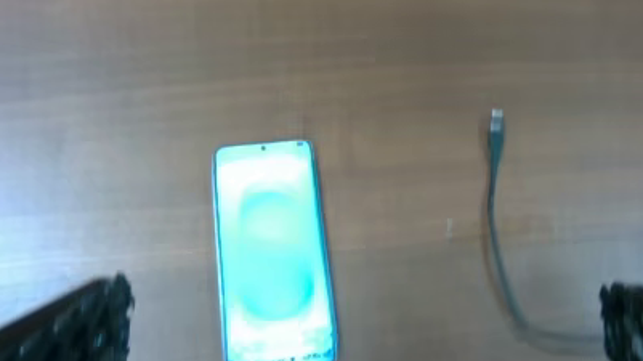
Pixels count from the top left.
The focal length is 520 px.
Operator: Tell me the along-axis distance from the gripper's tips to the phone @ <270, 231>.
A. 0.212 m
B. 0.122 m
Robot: A
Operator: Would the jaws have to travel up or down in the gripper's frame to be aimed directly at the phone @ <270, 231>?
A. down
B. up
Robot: A
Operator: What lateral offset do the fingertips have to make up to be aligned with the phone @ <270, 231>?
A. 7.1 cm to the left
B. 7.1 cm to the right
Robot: A
